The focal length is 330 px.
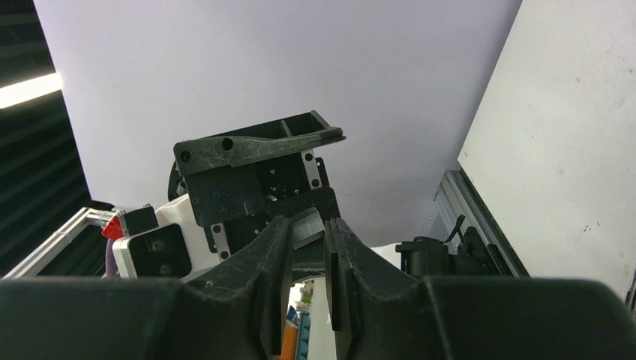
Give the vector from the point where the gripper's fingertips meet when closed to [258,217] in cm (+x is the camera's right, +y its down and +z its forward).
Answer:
(-3.8, 0.8, 8.3)

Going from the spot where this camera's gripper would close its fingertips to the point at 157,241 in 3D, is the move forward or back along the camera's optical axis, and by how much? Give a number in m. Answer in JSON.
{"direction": "forward", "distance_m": 0.077}

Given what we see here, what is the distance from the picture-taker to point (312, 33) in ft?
2.10

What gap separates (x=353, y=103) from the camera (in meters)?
0.71

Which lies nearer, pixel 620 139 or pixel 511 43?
pixel 620 139

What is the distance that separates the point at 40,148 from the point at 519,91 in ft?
10.07

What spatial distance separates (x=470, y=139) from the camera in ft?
2.25

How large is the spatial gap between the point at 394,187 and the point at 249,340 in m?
0.78

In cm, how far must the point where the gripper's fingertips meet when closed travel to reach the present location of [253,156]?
6.6

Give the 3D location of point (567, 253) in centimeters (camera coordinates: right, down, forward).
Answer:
(30.5, 8.9, 39.0)

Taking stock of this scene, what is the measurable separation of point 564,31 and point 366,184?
1.566 ft

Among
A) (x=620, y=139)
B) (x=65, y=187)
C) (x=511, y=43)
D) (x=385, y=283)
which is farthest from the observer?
(x=65, y=187)

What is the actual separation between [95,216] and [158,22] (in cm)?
58.3

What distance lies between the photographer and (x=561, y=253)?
0.40 meters

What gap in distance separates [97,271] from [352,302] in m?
4.21

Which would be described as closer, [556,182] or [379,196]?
[556,182]

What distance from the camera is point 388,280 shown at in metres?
0.07

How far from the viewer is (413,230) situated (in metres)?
0.88

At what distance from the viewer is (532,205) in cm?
46.6

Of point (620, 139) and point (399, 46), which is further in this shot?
point (399, 46)

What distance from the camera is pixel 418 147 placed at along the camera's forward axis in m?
0.75

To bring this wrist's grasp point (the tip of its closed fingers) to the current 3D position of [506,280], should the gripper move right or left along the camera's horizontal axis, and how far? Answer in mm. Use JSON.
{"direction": "right", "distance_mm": 23}

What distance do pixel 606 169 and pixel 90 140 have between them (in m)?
1.00

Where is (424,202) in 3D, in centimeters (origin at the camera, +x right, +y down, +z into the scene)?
(27.8, 6.0, 83.2)

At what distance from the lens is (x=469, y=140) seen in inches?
27.24

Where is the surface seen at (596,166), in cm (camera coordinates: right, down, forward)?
(32.3, -1.5, 36.9)

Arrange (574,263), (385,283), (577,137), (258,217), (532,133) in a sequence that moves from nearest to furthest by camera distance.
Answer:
(385,283) < (258,217) < (574,263) < (577,137) < (532,133)
